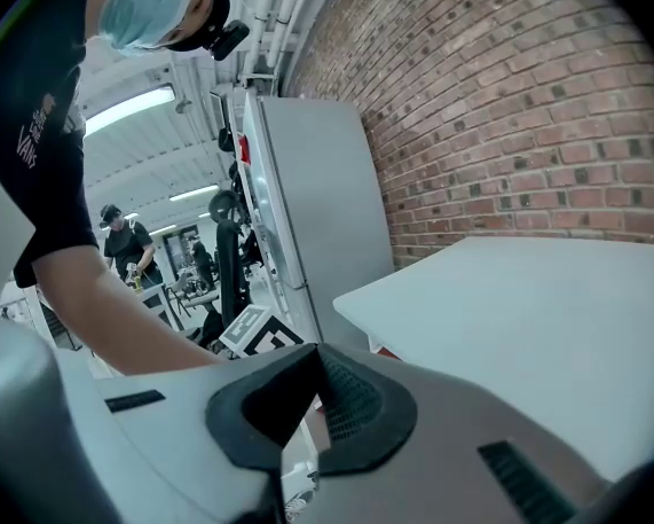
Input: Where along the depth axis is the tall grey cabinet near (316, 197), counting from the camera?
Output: 68.7 centimeters
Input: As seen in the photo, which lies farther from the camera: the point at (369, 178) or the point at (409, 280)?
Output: The point at (369, 178)
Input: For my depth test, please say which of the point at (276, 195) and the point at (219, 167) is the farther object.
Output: The point at (219, 167)
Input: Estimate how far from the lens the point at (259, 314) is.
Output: 18.5 centimeters
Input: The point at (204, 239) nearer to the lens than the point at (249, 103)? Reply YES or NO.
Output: NO
